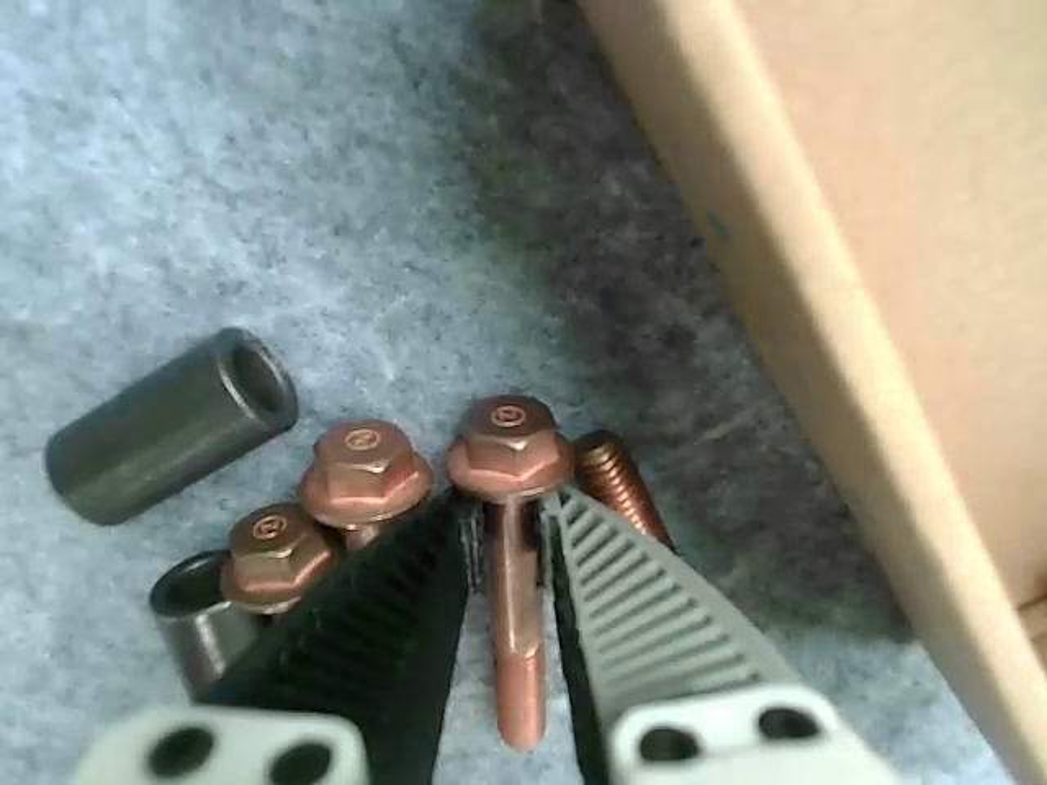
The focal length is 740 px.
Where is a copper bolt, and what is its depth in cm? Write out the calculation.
Pixel: (365, 478)
Opposite edges: (313, 514), (408, 440)
Apparent size = √((408 − 313)² + (514 − 440)²) = 120 px
Actual size ≈ 1.8 cm
Distance = focal length × actual size / apparent size = 740 × 1.8 / 120 = 11.1 cm
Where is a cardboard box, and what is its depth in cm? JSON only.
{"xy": [853, 146], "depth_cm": 10.1}
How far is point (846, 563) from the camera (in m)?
0.13
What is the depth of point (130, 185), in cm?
10.6
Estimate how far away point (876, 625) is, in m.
0.14
